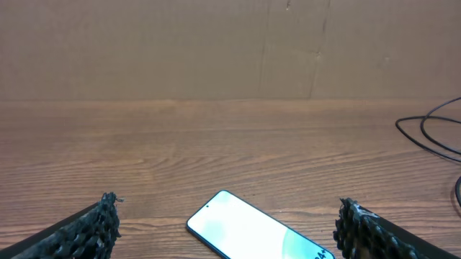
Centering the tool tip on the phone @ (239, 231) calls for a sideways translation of one centimetre right.
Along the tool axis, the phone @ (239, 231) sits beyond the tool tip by twelve centimetres.
